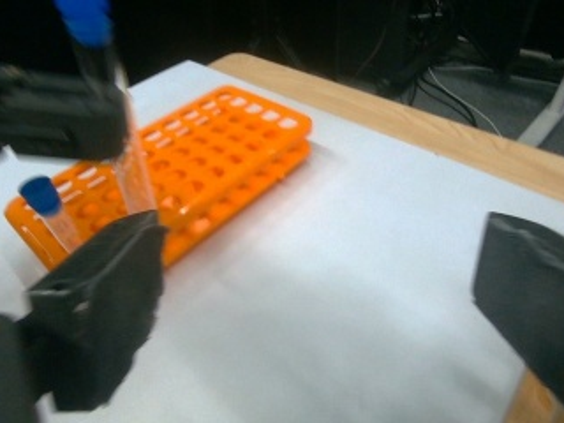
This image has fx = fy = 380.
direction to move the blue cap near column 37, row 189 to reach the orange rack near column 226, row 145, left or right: right
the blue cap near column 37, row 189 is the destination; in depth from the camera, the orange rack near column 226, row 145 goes closer
